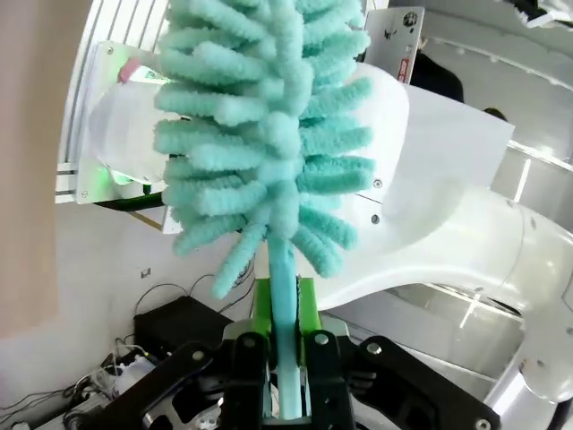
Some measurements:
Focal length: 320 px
1. distance camera the teal chenille duster located at (260, 135)
Measure in meters.
roughly 0.095 meters
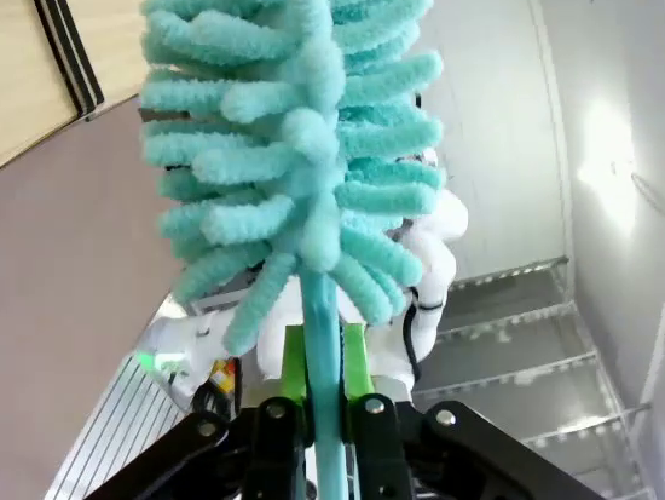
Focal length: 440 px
2. distance camera the duster located at (288, 130)
Measure in meters.
roughly 0.093 meters
